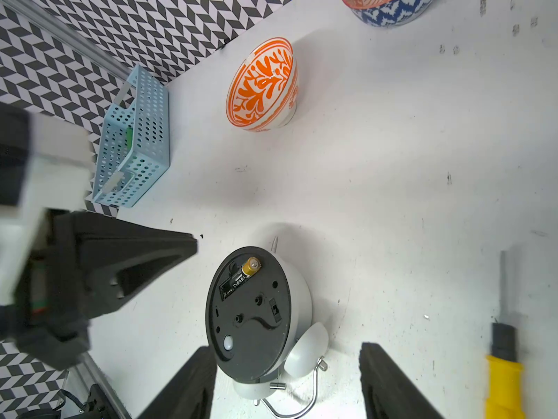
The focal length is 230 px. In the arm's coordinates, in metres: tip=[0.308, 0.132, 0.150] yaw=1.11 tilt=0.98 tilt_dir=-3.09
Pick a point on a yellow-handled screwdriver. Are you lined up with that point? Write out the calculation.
Yellow-handled screwdriver: pixel (503, 402)
Spot straight below the gripper: (373, 331)
Error right in the image ≈ 0.073 m
Error up in the image ≈ -0.034 m
Image right, in the arm's axes = (cos(yaw), sin(yaw)) = (cos(1.11), sin(1.11)) = (0.445, 0.896)
Image up, in the arm's axes = (-sin(yaw), cos(yaw)) = (-0.896, 0.445)
Move = error right × image right + error up × image up = 0.073 × (0.445, 0.896) + (-0.034) × (-0.896, 0.445) = (0.063, 0.050) m
New position = tip + move = (0.308, 0.132) + (0.063, 0.050) = (0.371, 0.182) m
Distance to move = √(0.063² + 0.050²) = 0.080 m
Lined up (within 0.02 m)? 0.080 ≥ 0.02, so no
